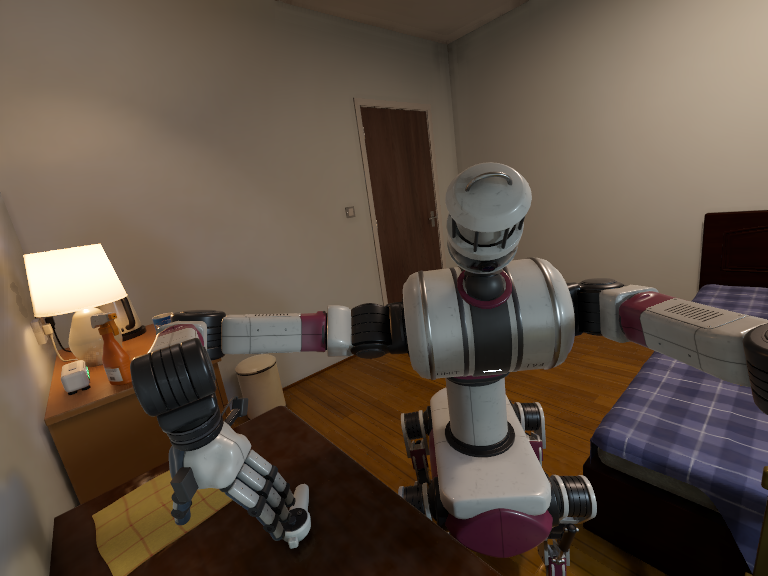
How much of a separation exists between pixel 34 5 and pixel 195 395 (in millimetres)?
2321

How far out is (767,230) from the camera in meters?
2.101

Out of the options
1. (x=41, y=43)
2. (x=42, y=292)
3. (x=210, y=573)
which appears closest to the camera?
(x=210, y=573)

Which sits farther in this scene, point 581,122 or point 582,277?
point 582,277

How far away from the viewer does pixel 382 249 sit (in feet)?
10.188

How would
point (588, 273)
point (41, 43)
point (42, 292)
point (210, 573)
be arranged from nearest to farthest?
point (210, 573), point (42, 292), point (41, 43), point (588, 273)

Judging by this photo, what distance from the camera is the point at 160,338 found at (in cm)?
52.0

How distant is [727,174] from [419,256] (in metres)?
2.209

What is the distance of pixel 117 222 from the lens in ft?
6.174

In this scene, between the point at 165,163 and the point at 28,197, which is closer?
the point at 28,197

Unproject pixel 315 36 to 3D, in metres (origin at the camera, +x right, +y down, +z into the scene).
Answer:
(-0.487, -1.788, 2.511)

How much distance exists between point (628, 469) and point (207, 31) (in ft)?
9.588

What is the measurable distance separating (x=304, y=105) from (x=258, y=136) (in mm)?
439

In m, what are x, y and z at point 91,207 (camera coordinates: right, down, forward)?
(-1.497, -0.412, 1.807)

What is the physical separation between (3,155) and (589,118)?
3.516 meters

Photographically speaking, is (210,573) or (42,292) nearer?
(210,573)

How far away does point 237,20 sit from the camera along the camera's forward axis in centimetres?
217.1

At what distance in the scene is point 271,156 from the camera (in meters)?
2.387

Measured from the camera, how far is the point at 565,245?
3051 mm

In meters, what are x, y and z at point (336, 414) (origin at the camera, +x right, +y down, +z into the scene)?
(-0.298, 0.793, 2.212)

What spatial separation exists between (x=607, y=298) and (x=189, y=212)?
2.186 metres

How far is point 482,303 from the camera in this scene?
25.47 inches

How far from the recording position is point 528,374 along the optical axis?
235.5cm
